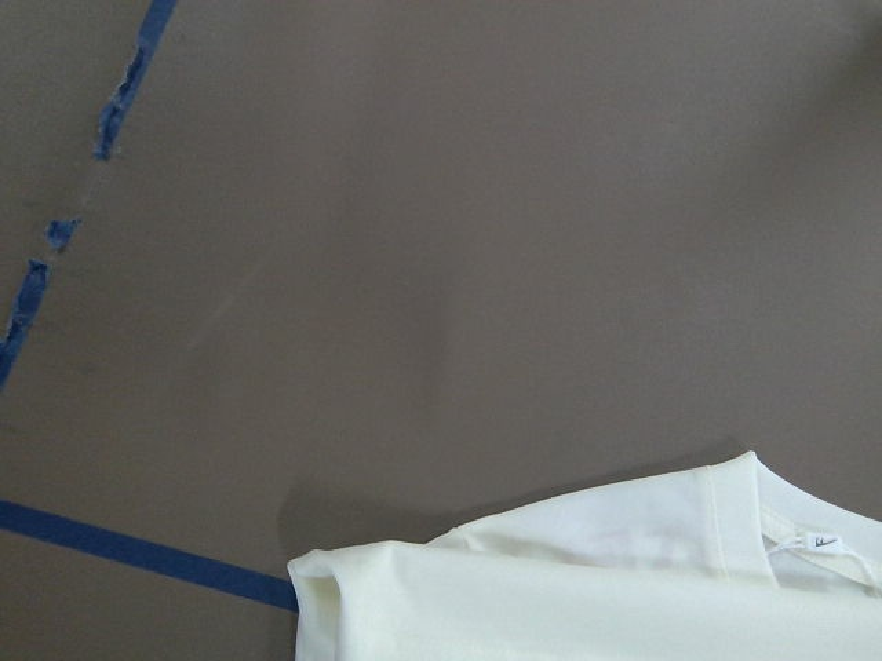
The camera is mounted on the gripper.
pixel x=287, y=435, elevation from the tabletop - 0.000 meters
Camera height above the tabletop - 0.266 meters
